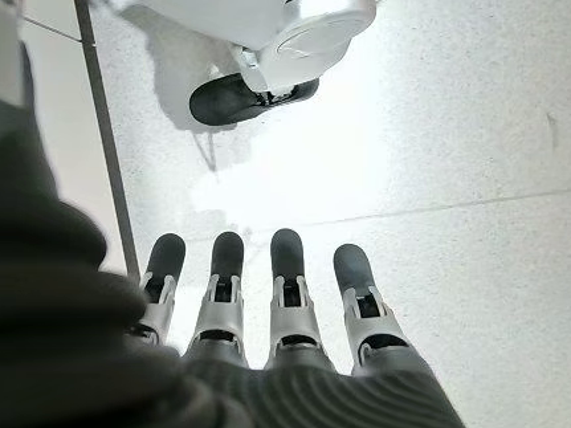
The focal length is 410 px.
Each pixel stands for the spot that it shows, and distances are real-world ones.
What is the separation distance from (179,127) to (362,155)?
26.4 centimetres

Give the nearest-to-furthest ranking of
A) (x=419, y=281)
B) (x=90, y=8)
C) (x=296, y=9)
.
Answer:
(x=296, y=9) → (x=90, y=8) → (x=419, y=281)

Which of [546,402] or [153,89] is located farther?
[546,402]

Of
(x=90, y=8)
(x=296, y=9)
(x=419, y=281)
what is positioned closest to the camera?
(x=296, y=9)

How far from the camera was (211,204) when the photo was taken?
23.74 inches

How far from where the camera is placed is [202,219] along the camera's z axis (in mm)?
608

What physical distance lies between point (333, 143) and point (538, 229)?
31.0 cm

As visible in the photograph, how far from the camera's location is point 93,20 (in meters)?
0.524

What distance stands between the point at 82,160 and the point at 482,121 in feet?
1.720

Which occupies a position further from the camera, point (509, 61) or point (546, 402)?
point (546, 402)

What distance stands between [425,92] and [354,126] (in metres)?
0.105

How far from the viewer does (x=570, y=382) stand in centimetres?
70.4

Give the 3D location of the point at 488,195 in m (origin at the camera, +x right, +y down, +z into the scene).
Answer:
(0.280, -0.031, 0.627)

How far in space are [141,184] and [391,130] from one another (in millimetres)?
366

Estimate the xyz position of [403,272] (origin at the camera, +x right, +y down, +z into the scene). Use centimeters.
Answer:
(16.8, 8.0, 64.7)

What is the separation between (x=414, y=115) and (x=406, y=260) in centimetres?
20.8

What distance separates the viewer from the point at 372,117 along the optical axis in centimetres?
58.8

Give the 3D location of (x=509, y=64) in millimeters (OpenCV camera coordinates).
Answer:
(298, -205, 585)

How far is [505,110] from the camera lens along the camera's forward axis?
59.9 cm

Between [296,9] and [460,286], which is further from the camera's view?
[460,286]

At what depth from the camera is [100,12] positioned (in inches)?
20.54

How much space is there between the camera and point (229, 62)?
555mm

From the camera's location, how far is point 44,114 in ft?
1.231
